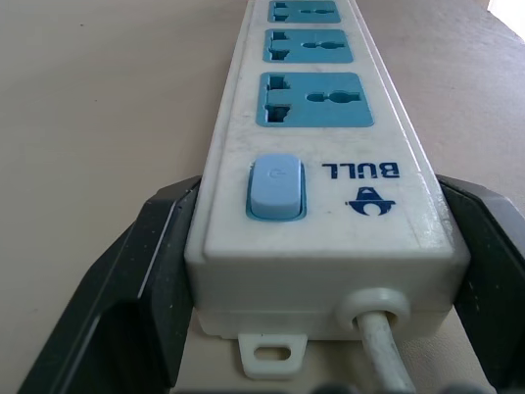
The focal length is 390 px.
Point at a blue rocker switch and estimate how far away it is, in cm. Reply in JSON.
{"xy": [275, 193], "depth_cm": 8.2}
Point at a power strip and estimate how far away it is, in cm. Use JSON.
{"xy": [323, 226], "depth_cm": 7.9}
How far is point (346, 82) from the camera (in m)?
0.13
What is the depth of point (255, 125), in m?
0.11
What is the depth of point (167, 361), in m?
0.07
